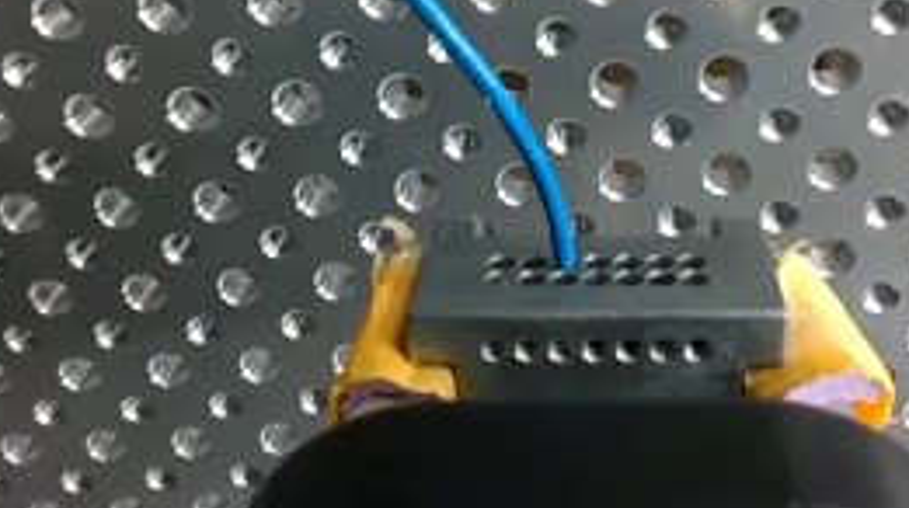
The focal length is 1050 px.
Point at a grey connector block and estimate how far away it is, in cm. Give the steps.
Location: (649, 325)
Endpoints: (411, 316), (780, 307)
Size in the image = √((780 − 411)² + (316 − 307)²) = 369 px
True size ≈ 4.3 cm
Distance from the camera = focal length × true size / size in the image = 1050 × 4.3 / 369 = 12.2 cm
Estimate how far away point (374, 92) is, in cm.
19.6
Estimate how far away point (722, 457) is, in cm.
8.6
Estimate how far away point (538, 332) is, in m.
0.123
